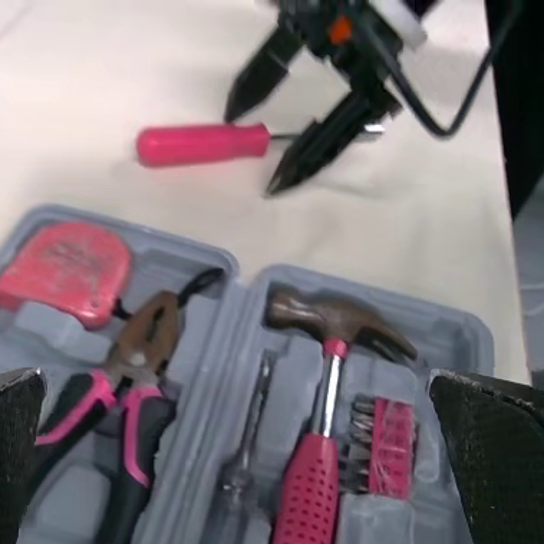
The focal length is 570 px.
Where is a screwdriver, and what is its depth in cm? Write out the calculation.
Pixel: (234, 498)
Edge pixels: (214, 497), (253, 507)
Size in pixels = √((253 − 214)² + (507 − 497)²) = 40 px
Actual size ≈ 1.6 cm
Distance = focal length × actual size / size in pixels = 570 × 1.6 / 40 = 22.8 cm
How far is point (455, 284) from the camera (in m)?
0.318
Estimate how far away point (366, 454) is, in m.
0.241
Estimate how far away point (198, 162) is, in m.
0.366
